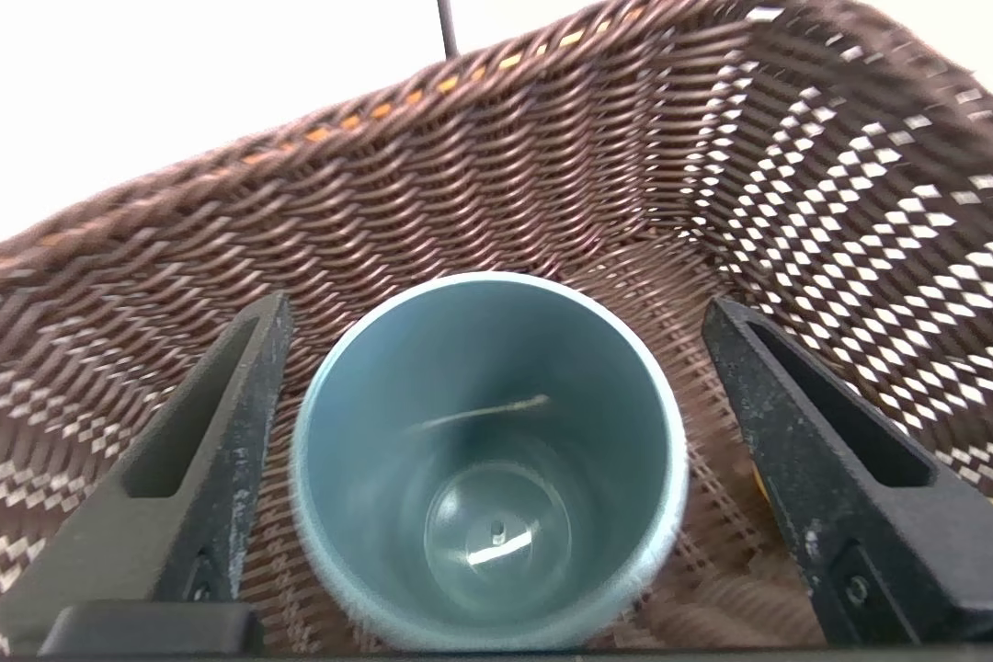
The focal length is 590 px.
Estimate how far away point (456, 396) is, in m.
0.165
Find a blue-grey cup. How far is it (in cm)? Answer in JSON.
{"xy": [491, 460], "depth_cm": 19.5}
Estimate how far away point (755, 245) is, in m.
0.222
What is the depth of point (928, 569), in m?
0.067
